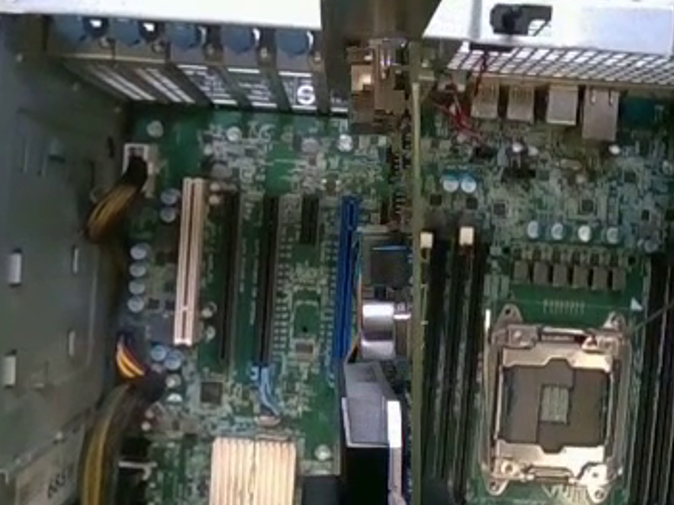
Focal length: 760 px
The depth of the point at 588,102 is 36.7 cm.
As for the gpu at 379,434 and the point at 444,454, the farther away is the point at 444,454.
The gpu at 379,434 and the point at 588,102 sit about 27.1 cm from each other.
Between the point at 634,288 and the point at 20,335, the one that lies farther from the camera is the point at 634,288.
